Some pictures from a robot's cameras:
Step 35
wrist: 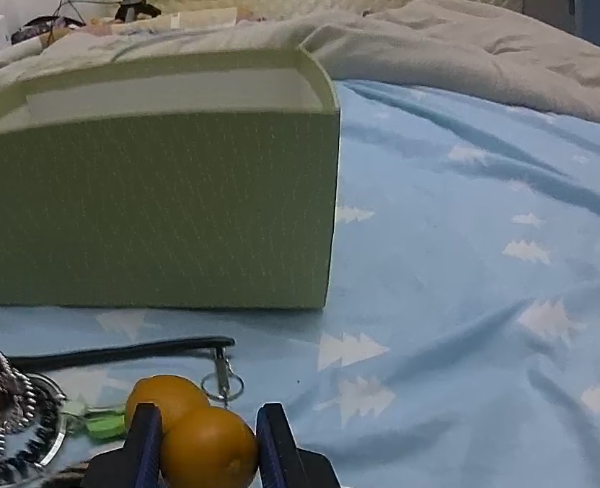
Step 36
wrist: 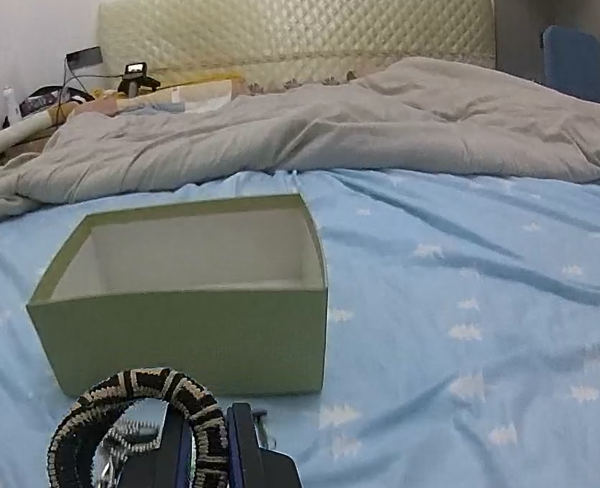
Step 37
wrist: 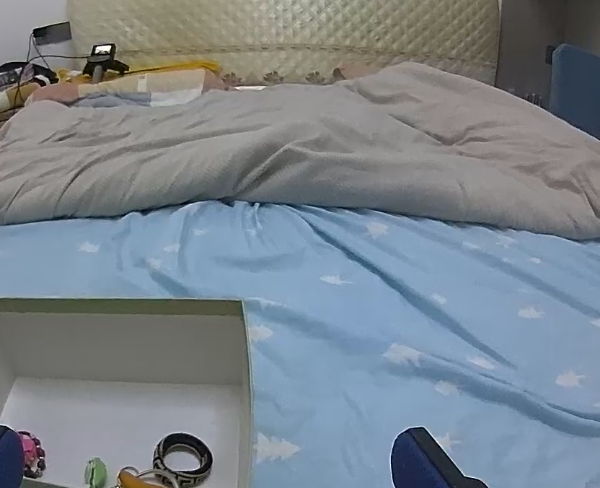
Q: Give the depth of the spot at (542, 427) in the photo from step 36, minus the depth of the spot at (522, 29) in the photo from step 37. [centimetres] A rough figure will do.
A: -131 centimetres
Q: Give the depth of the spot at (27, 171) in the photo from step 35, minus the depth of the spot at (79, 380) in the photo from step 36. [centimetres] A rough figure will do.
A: -15 centimetres
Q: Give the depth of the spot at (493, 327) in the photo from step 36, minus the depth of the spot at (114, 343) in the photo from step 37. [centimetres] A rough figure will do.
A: 8 centimetres
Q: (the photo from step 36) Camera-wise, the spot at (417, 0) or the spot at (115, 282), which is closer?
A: The spot at (115, 282)
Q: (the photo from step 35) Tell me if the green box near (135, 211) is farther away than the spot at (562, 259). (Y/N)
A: N
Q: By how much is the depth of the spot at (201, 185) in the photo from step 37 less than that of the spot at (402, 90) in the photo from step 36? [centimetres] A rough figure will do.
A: 58 centimetres
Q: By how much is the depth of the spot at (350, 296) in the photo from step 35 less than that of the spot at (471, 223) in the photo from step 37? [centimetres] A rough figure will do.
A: 48 centimetres
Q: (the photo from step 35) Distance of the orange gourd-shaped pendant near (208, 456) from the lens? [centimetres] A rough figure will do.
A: 10 centimetres
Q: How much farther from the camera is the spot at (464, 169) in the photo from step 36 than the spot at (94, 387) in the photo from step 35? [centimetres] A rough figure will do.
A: 64 centimetres
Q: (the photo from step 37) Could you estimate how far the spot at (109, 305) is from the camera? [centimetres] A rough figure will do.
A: 33 centimetres
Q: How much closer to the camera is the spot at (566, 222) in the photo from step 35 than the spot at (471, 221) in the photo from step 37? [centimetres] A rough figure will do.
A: 39 centimetres
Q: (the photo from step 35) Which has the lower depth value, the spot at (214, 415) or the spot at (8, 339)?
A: The spot at (214, 415)
